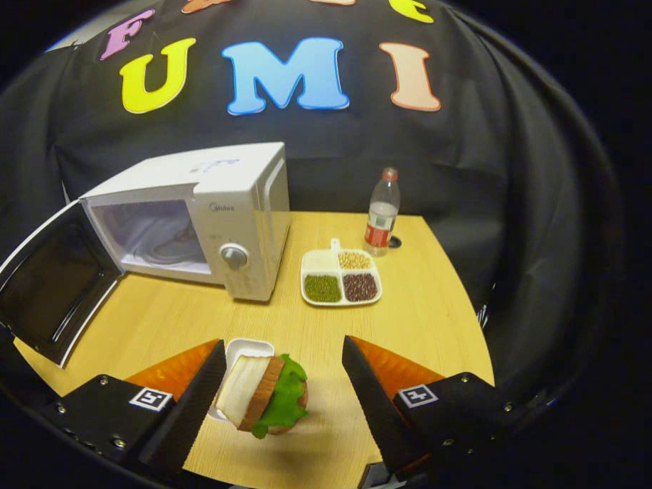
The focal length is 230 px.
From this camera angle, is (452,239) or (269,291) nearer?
(269,291)

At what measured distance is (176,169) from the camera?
0.33 metres

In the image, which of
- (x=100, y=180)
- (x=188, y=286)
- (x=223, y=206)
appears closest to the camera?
(x=223, y=206)

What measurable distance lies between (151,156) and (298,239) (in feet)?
1.92

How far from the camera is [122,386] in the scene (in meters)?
0.05

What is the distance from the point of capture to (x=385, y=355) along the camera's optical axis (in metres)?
0.12

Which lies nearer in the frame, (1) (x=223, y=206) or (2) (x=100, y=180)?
(1) (x=223, y=206)

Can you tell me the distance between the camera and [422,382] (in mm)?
86

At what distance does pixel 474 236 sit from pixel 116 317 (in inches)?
43.39

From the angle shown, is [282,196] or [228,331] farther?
[282,196]

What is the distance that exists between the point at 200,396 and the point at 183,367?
0.02 metres

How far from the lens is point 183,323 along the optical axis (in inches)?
13.25

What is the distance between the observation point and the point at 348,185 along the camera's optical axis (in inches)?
26.40

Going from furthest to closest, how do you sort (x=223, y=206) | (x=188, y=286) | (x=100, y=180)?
(x=100, y=180), (x=188, y=286), (x=223, y=206)

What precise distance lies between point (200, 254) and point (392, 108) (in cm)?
67.6

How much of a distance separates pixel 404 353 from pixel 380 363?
267 millimetres

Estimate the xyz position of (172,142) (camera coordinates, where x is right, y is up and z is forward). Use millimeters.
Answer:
(-457, 370, 522)

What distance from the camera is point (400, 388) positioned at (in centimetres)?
8.3

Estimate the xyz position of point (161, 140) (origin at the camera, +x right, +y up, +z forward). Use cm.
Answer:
(-49.6, 38.4, 50.8)

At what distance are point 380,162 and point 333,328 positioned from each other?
0.53 meters

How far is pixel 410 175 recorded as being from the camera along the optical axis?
0.65 m

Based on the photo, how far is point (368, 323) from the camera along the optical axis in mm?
376

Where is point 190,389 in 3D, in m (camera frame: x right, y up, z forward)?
(-0.057, -0.077, 0.071)
